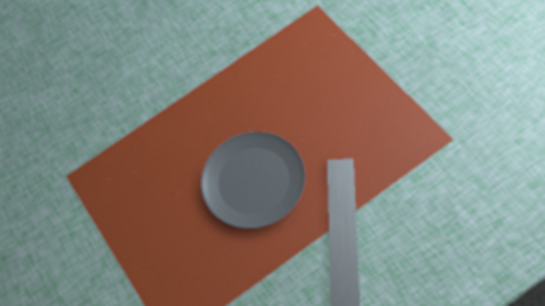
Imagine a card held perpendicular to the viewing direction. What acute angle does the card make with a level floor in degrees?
28
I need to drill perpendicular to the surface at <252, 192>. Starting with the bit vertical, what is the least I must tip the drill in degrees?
0
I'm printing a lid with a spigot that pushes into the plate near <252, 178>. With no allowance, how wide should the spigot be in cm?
14
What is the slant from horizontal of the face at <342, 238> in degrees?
0
